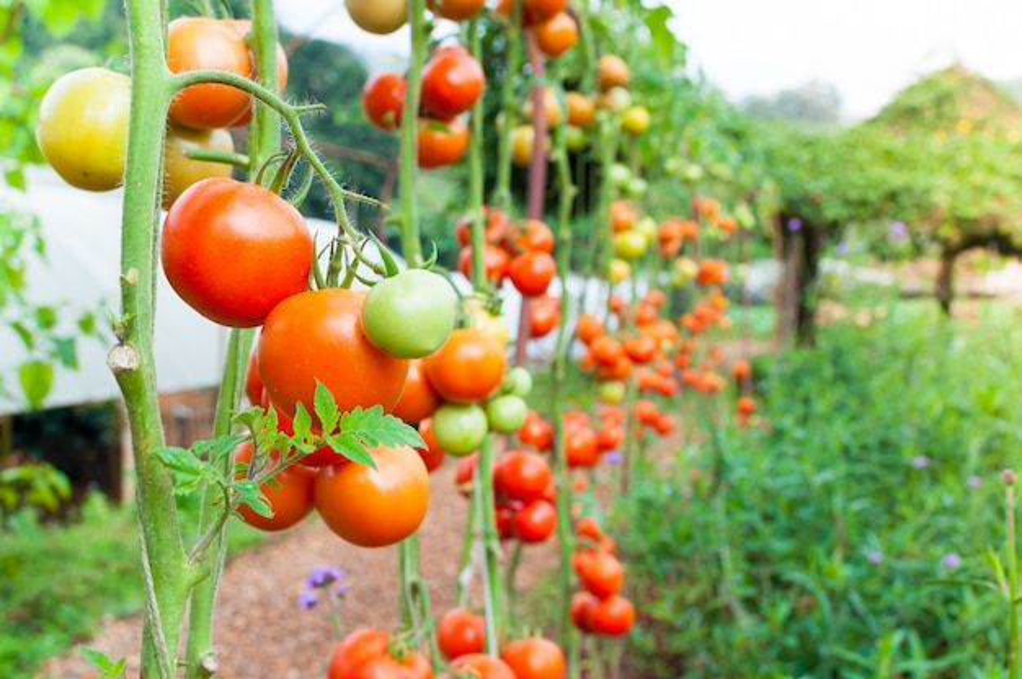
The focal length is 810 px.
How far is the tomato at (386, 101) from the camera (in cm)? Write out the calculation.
Edge pixels: (385, 72), (385, 131)
Actual size: about 6.3 cm
Size in pixels = 131 - 72 = 59 px
Distance = focal length * actual size / size in pixels = 810 * 6.3 / 59 = 86.5 cm
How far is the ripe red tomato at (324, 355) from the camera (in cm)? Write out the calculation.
Edge pixels: (258, 362), (408, 362)
Actual size: about 7.4 cm
Size in pixels = 408 - 258 = 150 px
Distance = focal length * actual size / size in pixels = 810 * 7.4 / 150 = 40.0 cm
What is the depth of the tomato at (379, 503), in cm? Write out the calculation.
Edge pixels: (314, 497), (430, 497)
Actual size: about 7.0 cm
Size in pixels = 430 - 314 = 116 px
Distance = focal length * actual size / size in pixels = 810 * 7.0 / 116 = 48.9 cm
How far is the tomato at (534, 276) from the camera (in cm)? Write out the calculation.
Edge pixels: (507, 274), (555, 274)
Actual size: about 6.4 cm
Size in pixels = 555 - 507 = 48 px
Distance = focal length * actual size / size in pixels = 810 * 6.4 / 48 = 108.0 cm
